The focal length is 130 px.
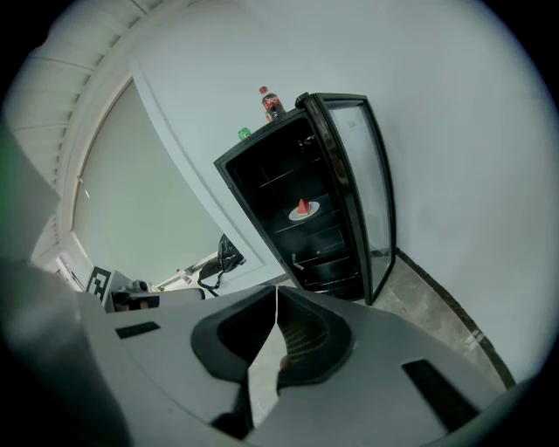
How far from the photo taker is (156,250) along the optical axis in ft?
3.604

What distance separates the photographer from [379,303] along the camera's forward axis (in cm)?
63.8

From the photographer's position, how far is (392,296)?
24.53 inches

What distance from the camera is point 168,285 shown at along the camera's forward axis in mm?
1391

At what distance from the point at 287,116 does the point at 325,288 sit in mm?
971

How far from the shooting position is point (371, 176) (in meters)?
0.496

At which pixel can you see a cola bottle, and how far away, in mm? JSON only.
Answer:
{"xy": [272, 104], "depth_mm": 375}

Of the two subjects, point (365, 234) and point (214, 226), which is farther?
point (214, 226)

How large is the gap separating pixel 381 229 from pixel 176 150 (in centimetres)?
135.6

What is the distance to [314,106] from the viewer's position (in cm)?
27.0

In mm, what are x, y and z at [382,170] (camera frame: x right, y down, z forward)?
(492, -247, 514)

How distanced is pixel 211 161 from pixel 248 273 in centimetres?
96.5

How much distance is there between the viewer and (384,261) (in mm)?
735

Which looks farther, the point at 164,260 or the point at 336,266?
the point at 164,260

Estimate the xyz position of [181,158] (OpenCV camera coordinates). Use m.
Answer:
(-0.657, -0.429, 0.717)

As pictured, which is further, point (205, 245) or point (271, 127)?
point (205, 245)

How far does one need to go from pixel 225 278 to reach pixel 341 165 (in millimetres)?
1312

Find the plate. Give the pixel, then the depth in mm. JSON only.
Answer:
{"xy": [313, 209], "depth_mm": 590}

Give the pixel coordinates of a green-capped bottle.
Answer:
[245,134]

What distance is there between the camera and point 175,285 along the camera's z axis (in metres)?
1.345
